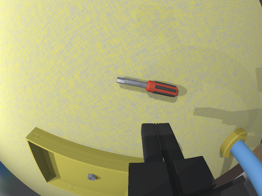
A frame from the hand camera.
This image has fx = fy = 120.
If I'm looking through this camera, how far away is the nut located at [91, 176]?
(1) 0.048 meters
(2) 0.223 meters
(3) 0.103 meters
2
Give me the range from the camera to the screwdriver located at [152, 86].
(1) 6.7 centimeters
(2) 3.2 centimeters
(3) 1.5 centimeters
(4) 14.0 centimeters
4
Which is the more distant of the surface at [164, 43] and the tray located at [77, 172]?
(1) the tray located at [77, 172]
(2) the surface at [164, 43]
1
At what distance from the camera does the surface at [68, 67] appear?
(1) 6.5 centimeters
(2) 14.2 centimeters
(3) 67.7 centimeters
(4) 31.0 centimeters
2
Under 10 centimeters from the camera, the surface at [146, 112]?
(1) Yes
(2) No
2
